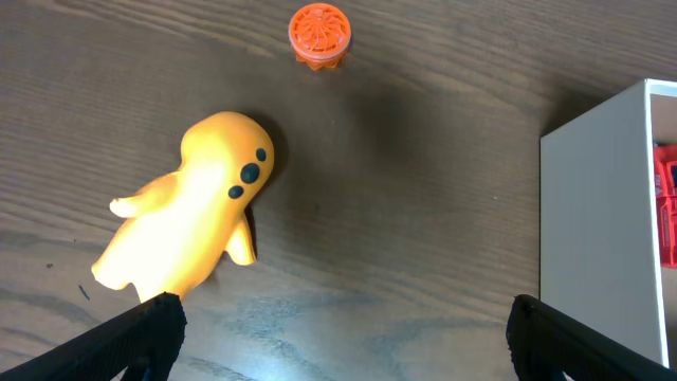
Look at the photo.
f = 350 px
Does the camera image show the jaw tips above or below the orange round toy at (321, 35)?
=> below
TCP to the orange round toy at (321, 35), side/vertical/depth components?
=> 1.6 centimetres left, 6.3 centimetres up, 23.8 centimetres forward
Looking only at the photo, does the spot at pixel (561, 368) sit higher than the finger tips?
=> no
